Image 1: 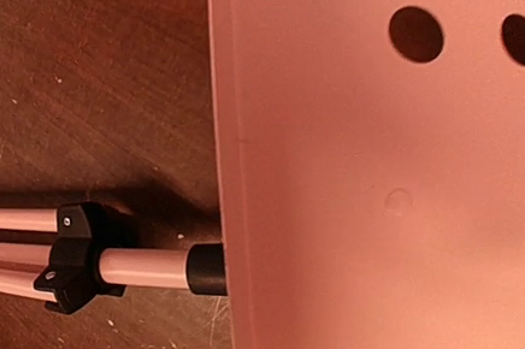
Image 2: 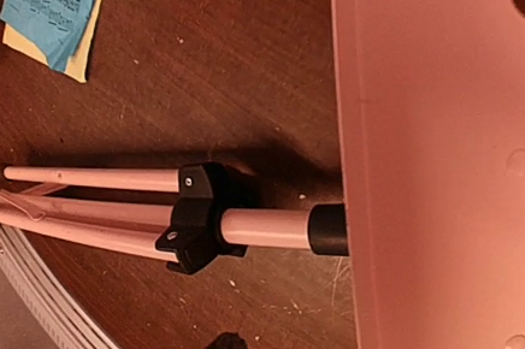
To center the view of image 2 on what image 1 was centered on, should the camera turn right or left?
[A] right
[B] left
[A] right
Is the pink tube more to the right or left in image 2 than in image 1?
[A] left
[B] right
[B] right
